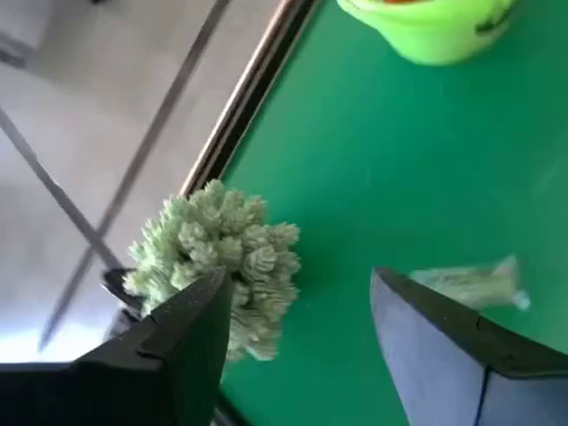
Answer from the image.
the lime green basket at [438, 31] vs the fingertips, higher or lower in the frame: higher
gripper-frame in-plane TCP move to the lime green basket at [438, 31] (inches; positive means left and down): -4.1, -3.4
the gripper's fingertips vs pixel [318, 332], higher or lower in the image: higher
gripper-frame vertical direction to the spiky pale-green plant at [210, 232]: down
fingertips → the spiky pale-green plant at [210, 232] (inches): 7.3
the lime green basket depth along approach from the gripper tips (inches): 7.4
